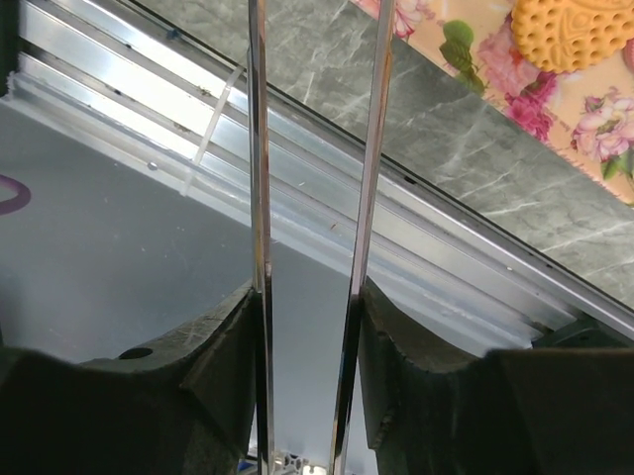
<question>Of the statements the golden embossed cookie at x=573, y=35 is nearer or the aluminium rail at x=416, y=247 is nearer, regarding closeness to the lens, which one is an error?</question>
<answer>the aluminium rail is nearer</answer>
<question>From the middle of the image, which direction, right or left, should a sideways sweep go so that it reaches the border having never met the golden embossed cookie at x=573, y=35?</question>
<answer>left</answer>
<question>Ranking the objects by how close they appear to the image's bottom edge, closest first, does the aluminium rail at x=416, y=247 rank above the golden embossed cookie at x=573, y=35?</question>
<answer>yes</answer>
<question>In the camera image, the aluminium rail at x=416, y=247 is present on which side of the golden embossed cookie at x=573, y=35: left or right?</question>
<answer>left</answer>
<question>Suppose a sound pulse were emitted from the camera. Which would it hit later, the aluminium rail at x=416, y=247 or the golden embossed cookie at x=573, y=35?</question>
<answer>the aluminium rail</answer>
